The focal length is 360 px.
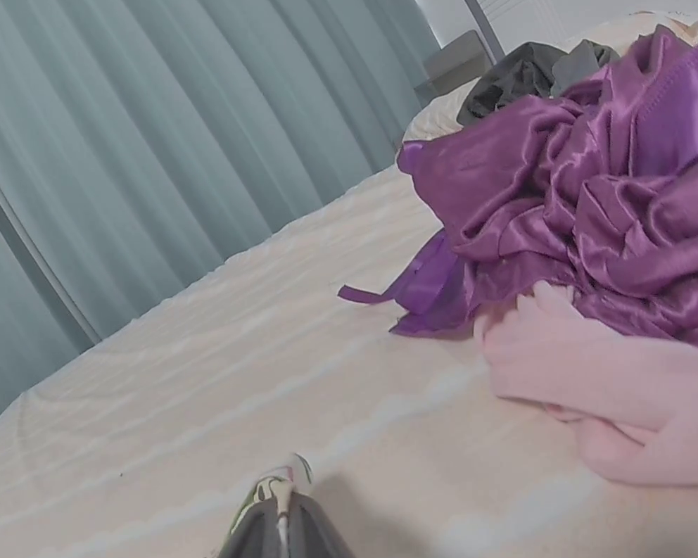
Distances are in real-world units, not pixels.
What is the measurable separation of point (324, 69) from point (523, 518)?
1411mm

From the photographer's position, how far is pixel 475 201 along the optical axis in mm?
212

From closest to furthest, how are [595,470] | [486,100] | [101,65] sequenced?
[595,470]
[486,100]
[101,65]

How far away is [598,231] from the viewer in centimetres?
14.4

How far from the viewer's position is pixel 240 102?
1.144 m

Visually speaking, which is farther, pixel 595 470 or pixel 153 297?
pixel 153 297

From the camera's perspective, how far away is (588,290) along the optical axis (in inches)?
5.73

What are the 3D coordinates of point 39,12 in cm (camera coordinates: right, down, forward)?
(-107.0, -103.8, 86.6)

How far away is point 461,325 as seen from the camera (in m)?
0.206

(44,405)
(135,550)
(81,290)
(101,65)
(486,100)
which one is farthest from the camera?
(81,290)

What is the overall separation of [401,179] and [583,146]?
55.9cm

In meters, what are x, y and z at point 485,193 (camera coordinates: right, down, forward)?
(0.079, -0.049, 0.207)

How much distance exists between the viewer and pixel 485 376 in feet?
0.541

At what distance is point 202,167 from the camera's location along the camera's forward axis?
1.160 metres

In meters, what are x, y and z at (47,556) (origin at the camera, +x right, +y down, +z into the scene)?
(-0.199, 0.192, 0.152)

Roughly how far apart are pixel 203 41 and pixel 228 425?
1.306 metres

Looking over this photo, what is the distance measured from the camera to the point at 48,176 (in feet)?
3.355

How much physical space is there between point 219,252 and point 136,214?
331 millimetres

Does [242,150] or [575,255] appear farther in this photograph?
[242,150]

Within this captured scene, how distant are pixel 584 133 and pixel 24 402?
48.45 inches

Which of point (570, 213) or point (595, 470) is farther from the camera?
point (570, 213)

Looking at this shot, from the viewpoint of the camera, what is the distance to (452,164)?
0.731 ft

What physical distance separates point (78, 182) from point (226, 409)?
4.168 feet
